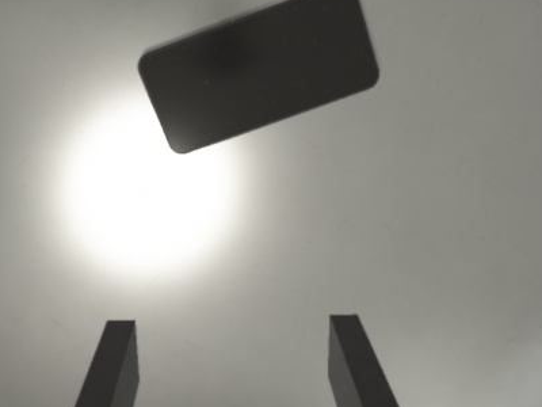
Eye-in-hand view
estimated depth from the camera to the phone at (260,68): 39.9 centimeters
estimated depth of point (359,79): 40.8 centimeters
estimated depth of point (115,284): 45.4 centimeters
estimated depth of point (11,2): 37.9 centimeters
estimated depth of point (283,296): 46.9 centimeters
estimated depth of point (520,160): 44.6 centimeters
